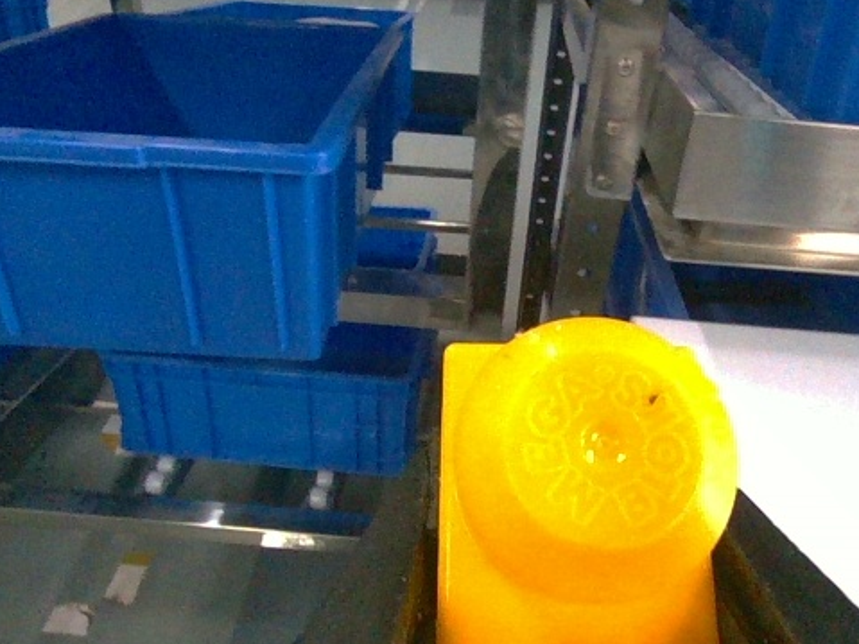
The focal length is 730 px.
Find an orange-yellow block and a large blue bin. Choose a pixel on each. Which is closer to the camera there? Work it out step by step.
Orange-yellow block: pixel (589, 461), depth ≈ 6.9 cm
Large blue bin: pixel (122, 182), depth ≈ 47.0 cm
Compare the depths: 6.9 < 47.0
Closer: orange-yellow block
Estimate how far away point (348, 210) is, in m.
0.613
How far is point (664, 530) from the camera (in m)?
0.069
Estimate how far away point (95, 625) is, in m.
1.108
